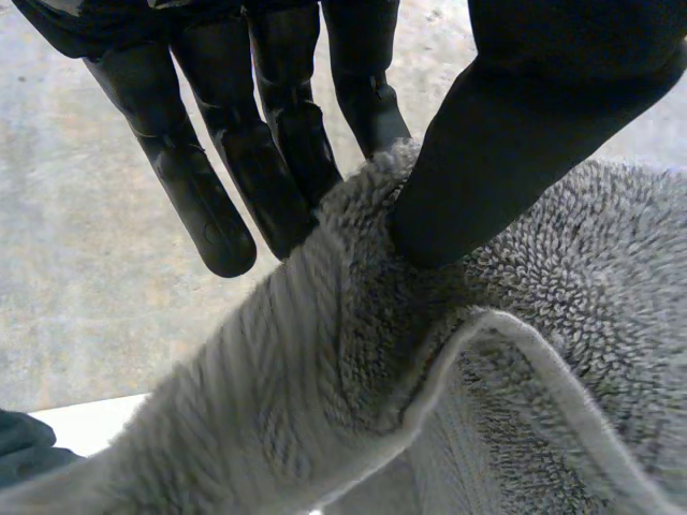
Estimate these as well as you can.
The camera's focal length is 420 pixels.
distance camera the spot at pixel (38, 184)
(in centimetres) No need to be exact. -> 59 cm
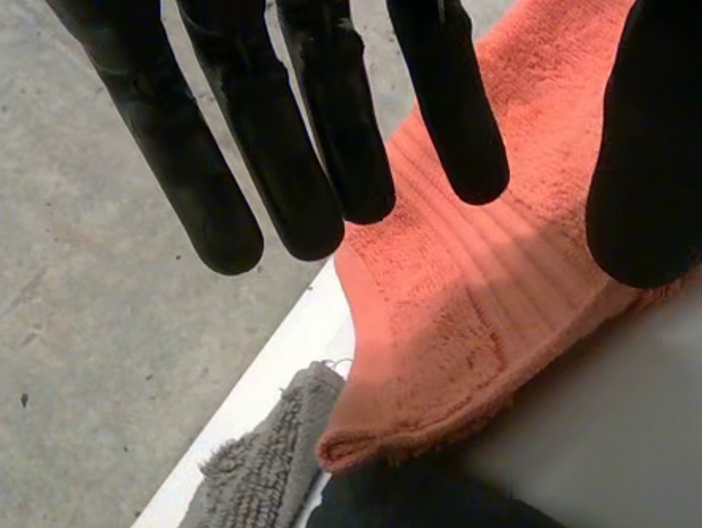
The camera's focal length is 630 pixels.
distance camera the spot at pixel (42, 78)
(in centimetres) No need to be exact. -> 44 cm
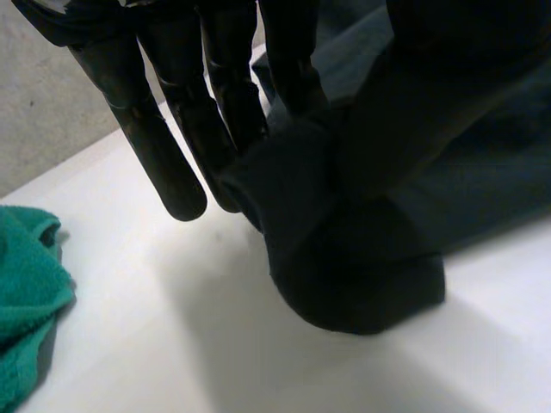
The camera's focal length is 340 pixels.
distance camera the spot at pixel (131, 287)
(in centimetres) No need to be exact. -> 21 cm
